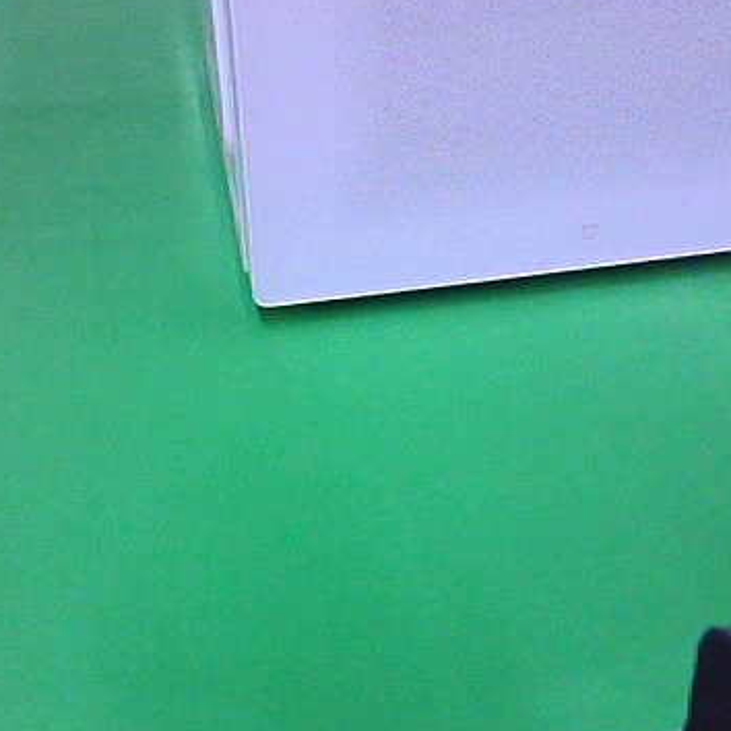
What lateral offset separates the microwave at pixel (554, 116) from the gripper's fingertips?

right: 12.6 cm

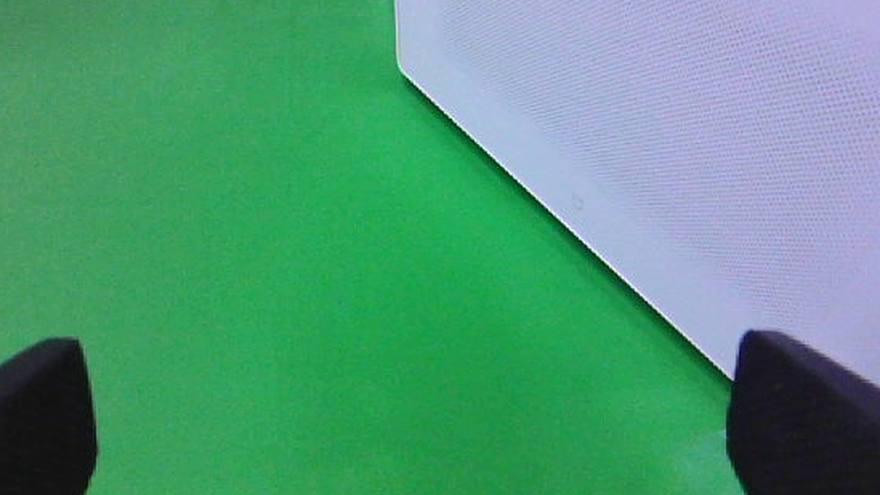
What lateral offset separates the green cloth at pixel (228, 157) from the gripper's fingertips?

left: 11.2 cm

